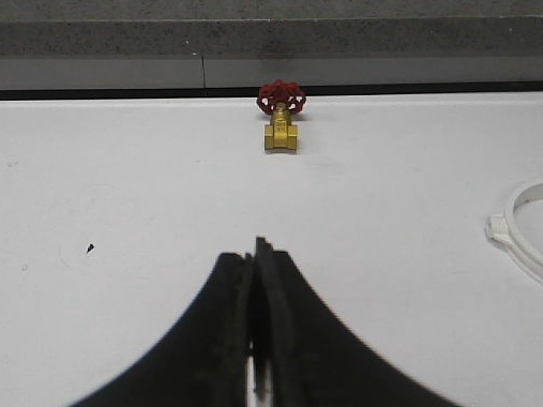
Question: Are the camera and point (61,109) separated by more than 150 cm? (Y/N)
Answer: N.

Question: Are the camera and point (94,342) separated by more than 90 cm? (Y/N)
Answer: N.

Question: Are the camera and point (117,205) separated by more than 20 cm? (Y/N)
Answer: Y.

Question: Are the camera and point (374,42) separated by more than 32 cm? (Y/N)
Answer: Y.

